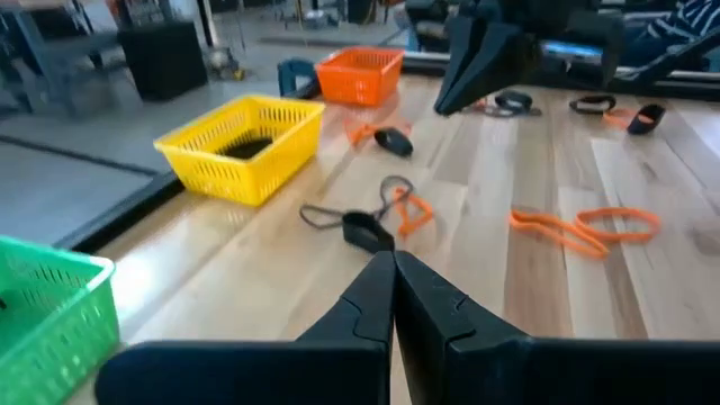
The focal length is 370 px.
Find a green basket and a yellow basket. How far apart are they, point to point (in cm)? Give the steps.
Green basket: at (59, 315), depth ≈ 18.2 cm
Yellow basket: at (255, 117), depth ≈ 45.1 cm
Offset across the image ≈ 16.6 cm
Depth offset = 45.1 - 18.2 = 26.9 cm
Distance = sqrt(offset across the image^2 + depth offset^2) = sqrt(16.6^2 + 26.9^2) = 31.6 cm
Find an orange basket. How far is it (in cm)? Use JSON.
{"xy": [358, 73], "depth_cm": 54.9}
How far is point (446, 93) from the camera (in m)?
0.292
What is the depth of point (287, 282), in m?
0.272
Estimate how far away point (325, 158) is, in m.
0.436
